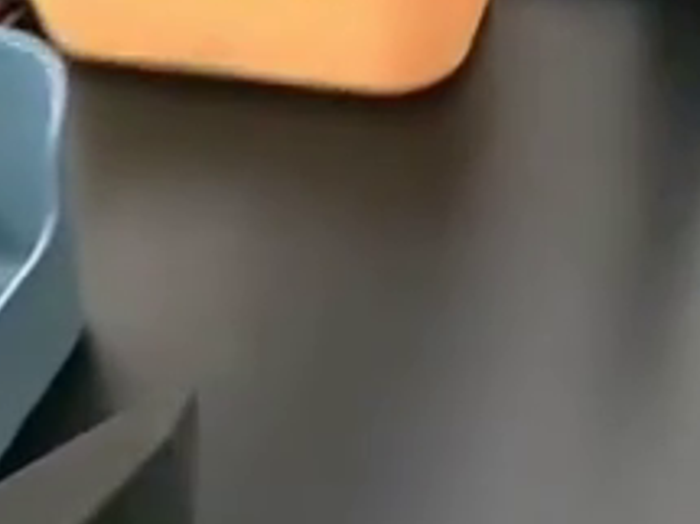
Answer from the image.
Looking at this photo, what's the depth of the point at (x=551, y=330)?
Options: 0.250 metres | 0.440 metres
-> 0.440 metres
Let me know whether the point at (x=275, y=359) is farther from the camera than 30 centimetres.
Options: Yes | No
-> Yes
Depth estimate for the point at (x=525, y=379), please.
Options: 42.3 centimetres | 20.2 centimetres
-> 42.3 centimetres
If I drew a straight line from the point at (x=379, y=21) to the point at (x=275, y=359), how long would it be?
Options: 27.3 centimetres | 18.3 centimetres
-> 18.3 centimetres
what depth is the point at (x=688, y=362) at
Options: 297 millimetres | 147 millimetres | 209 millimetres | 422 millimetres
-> 422 millimetres
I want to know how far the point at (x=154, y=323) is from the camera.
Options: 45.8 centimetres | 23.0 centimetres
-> 45.8 centimetres
